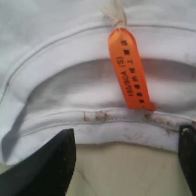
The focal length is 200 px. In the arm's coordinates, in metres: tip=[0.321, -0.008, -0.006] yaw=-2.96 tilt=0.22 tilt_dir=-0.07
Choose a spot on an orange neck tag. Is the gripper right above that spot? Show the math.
Orange neck tag: pixel (130, 74)
Going straight down, the gripper lands at: (130, 134)
Gap right in the image ≈ 0.003 m
Gap up in the image ≈ 0.042 m
Image right, in the arm's axes = (cos(yaw), sin(yaw)) = (cos(-2.96), sin(-2.96)) = (-0.984, -0.181)
Image up, in the arm's axes = (-sin(yaw), cos(yaw)) = (0.181, -0.984)
Move = gap right × image right + gap up × image up = 0.003 × (-0.984, -0.181) + 0.042 × (0.181, -0.984) = (0.005, -0.042) m
New position = tip + move = (0.321, -0.008) + (0.005, -0.042) = (0.326, -0.050) m
Distance to move = √(0.005² + (-0.042)²) = 0.042 m
Lined up (within 0.02 m)? 0.042 ≥ 0.02, so no
